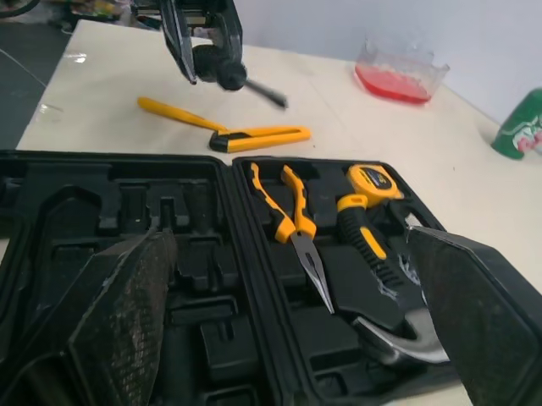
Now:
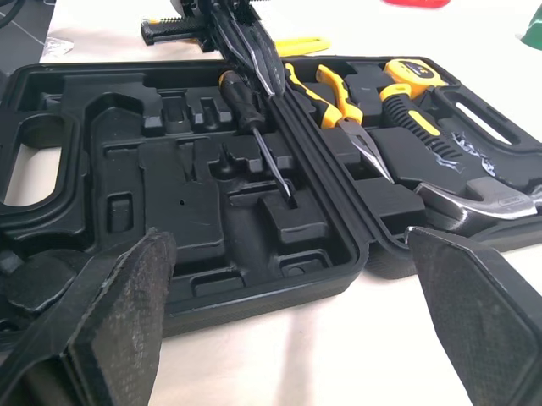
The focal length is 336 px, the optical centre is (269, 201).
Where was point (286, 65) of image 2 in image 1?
[252, 166]
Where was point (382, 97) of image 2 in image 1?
[338, 208]
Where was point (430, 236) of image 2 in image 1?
on the gripper
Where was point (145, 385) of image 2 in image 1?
on the gripper
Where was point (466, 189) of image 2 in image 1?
[402, 323]
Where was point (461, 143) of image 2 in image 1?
[406, 267]
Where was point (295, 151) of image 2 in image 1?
[241, 271]
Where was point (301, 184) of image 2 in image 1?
[242, 309]
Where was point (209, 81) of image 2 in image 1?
[175, 175]
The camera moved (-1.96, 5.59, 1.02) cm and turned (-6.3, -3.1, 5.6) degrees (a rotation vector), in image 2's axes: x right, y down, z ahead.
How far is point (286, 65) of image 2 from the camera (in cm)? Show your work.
Same point in image 1: (252, 166)
Lens distortion: small
Corrected for the turn = (252, 166) rotated by (6.3, 3.1, -5.6) degrees = (265, 129)
Shift in y = 129 - 65 = 64 px
Pixels from centre = 129 - 201 = -72 px
Depth = (focal length × move down - pixels from centre × move ahead) / shift = (336 × 5.59 - (-72) × 1.02) / 64 = (1878.24 - (-73.44)) / 64 = 1951.68 / 64 = 30.5 cm
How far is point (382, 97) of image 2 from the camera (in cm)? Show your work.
Same point in image 1: (338, 208)
Lens distortion: small
Corrected for the turn = (338, 208) rotated by (6.3, 3.1, -5.6) degrees = (356, 163)
Shift in y = 163 - 97 = 66 px
Pixels from centre = 163 - 201 = -38 px
Depth = (focal length × move down - pixels from centre × move ahead) / shift = (336 × 5.59 - (-38) × 1.02) / 66 = (1878.24 - (-38.76)) / 66 = 1917 / 66 = 29.0 cm
